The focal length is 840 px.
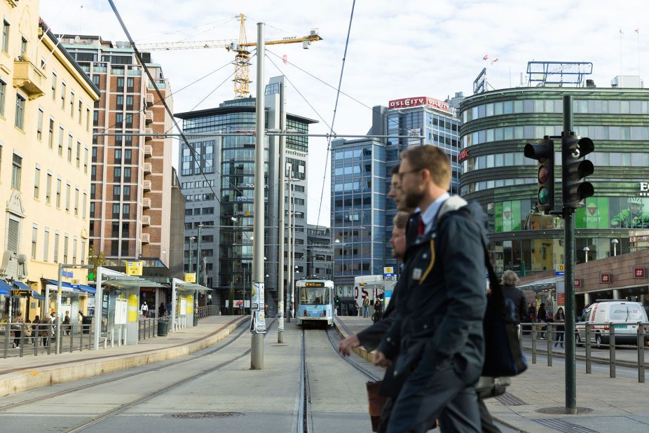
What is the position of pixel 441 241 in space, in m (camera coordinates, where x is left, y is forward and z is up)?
(-0.51, 3.71, -0.11)

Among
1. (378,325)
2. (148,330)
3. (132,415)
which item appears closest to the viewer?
(378,325)

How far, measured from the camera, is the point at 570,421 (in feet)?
29.7

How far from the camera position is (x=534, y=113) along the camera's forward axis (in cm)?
6860

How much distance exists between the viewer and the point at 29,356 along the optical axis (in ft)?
75.2

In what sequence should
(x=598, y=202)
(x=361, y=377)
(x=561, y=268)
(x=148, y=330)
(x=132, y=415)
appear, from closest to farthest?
1. (x=132, y=415)
2. (x=361, y=377)
3. (x=148, y=330)
4. (x=561, y=268)
5. (x=598, y=202)

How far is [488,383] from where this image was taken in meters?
3.93

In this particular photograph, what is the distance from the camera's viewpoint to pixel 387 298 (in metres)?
50.2

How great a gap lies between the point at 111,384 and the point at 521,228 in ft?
184

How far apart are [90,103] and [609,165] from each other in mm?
39556

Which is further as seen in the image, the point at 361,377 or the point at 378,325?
the point at 361,377

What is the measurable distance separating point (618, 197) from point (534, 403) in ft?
192

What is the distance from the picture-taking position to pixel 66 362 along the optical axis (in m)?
18.8

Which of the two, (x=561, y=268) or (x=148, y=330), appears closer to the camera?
(x=148, y=330)

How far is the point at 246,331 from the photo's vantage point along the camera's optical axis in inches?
1992

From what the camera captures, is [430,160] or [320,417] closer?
[430,160]

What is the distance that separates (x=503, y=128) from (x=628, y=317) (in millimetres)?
41868

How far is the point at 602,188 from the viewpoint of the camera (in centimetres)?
6571

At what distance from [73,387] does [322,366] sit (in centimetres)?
847

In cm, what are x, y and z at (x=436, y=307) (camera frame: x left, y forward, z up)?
(-50, 375, -40)

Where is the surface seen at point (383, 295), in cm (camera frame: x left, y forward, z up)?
(-348, 4954, -464)

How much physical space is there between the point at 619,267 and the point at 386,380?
41.9m

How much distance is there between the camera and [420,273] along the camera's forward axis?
3806 mm
